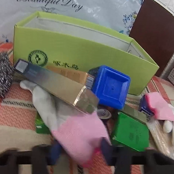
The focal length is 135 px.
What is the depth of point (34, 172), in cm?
6.5
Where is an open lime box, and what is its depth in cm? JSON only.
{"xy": [83, 56], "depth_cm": 21.7}
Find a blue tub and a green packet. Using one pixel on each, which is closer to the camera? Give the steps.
Blue tub: pixel (110, 86), depth ≈ 18.7 cm
Green packet: pixel (40, 124), depth ≈ 15.2 cm
Compare the depths: 15.2 < 18.7
Closer: green packet
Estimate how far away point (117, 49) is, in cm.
20.6
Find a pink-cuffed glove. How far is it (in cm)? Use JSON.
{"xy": [64, 118], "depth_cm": 15.1}
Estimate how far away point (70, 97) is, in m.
0.124
